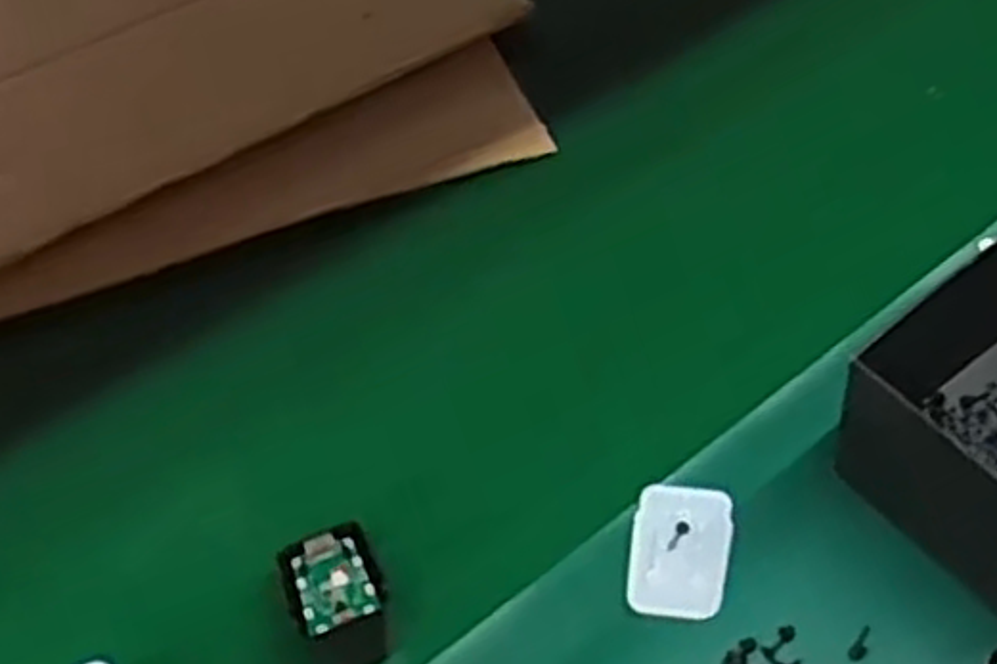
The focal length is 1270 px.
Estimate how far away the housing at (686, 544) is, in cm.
58.5
